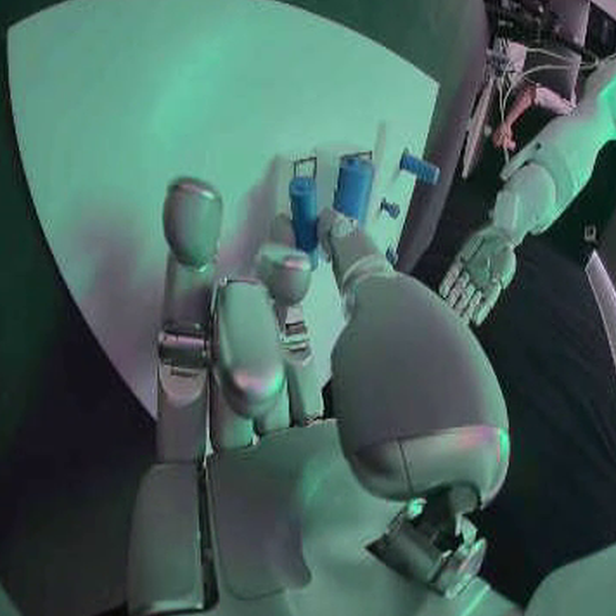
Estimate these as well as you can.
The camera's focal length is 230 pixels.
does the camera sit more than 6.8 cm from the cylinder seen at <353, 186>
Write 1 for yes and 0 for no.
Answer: 1
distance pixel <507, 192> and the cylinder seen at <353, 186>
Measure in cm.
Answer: 35.3 cm
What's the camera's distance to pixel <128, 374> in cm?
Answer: 10.6 cm
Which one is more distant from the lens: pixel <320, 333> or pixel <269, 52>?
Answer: Pixel <320, 333>
